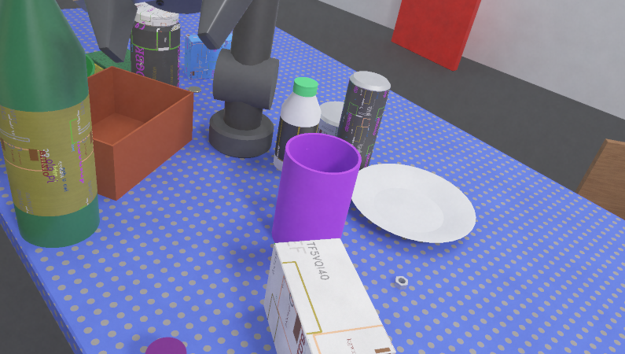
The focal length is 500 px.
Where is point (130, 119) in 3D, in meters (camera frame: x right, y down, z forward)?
(-0.257, -0.080, 0.709)

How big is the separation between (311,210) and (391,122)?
15.52 inches

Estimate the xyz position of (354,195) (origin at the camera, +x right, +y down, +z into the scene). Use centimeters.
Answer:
(5.3, 2.3, 62.4)

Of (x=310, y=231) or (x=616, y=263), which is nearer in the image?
(x=310, y=231)

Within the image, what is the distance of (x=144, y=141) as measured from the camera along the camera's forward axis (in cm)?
58.2

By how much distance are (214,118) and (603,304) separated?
524mm

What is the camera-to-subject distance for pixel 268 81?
2.063 feet

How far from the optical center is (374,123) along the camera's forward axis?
2.125ft

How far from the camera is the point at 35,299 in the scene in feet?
4.71

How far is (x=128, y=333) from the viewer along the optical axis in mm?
428

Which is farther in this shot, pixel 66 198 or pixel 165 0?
pixel 66 198

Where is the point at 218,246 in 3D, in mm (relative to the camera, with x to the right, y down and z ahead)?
(-99, 74, 534)

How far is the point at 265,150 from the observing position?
69.3 cm

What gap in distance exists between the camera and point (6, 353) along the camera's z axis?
128.6 cm

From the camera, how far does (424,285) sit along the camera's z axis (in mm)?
538

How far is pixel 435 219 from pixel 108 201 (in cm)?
38.9

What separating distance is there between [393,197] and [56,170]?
0.40 metres

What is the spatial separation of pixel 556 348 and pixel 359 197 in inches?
10.49

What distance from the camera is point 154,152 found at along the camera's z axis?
2.008 ft

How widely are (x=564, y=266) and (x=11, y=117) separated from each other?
60.4 centimetres

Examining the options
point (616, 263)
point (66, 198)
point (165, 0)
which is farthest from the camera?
point (616, 263)

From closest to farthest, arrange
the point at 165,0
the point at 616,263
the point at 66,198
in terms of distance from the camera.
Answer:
the point at 165,0
the point at 66,198
the point at 616,263
